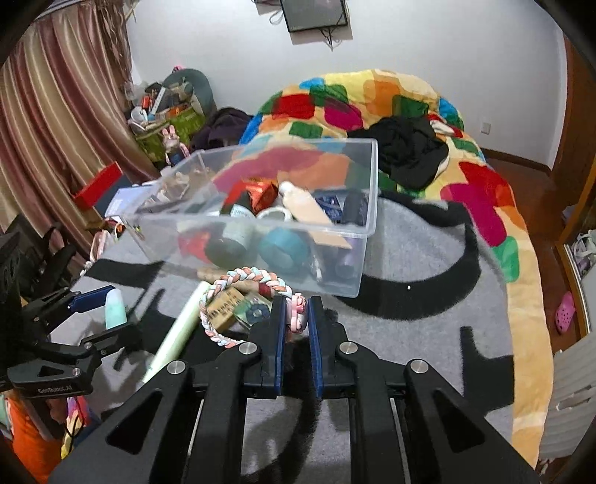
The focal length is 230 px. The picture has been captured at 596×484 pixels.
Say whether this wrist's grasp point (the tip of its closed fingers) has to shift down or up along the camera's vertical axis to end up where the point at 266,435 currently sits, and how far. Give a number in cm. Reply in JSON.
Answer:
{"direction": "down", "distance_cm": 8.1}

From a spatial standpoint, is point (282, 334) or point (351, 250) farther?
point (351, 250)

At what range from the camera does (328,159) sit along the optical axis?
0.259 metres

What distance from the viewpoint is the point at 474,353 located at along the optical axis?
117mm

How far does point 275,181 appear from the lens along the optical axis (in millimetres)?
287

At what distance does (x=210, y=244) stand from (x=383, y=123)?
67.6cm

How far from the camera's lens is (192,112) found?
1.461m

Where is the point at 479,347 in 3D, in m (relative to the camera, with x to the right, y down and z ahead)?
(0.141, 0.075, 0.119)

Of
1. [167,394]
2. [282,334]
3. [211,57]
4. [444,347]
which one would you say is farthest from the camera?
[211,57]

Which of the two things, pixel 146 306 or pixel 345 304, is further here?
pixel 146 306

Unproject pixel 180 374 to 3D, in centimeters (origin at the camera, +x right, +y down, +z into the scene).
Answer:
(-3.7, 4.1, 6.0)

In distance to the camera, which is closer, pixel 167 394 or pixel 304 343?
pixel 167 394

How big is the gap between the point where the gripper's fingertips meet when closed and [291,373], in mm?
50

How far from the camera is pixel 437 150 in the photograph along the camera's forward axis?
0.495 meters

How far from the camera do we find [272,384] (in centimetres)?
6.3

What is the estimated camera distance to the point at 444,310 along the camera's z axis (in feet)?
0.492

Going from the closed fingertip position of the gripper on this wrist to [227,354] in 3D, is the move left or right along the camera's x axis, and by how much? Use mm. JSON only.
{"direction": "left", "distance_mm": 24}

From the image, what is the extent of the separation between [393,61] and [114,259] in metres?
1.790

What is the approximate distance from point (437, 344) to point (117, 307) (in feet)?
0.885

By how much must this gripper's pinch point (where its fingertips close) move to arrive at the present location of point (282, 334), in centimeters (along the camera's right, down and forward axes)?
(-0.5, -0.1, -4.0)

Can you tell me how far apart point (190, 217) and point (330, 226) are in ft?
0.358

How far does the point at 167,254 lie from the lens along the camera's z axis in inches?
9.09

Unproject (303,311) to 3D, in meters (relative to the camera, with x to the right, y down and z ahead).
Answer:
(0.006, 0.034, 0.119)

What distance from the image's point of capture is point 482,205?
1.195ft

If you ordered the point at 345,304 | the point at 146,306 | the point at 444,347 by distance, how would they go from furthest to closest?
the point at 146,306 → the point at 345,304 → the point at 444,347

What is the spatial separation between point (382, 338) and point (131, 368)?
0.215 metres

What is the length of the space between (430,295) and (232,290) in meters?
0.166
